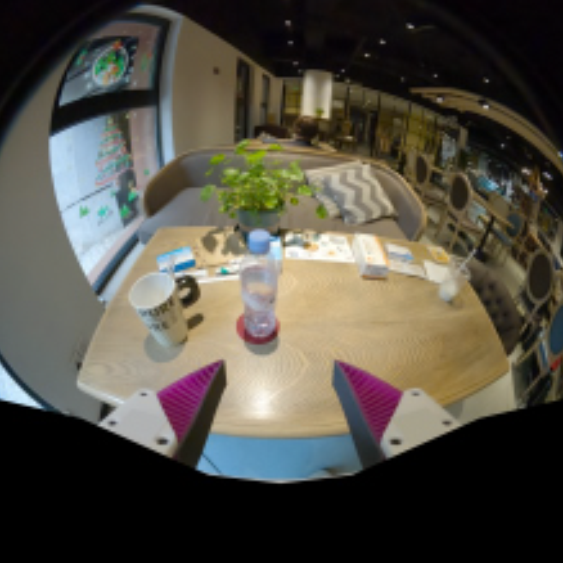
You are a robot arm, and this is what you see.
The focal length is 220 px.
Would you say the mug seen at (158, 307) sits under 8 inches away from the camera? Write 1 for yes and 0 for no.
0
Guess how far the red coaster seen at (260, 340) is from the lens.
Approximately 17.0 inches.
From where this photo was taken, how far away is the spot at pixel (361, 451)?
Approximately 2.9 inches.
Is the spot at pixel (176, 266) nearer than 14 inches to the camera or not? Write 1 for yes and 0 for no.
0
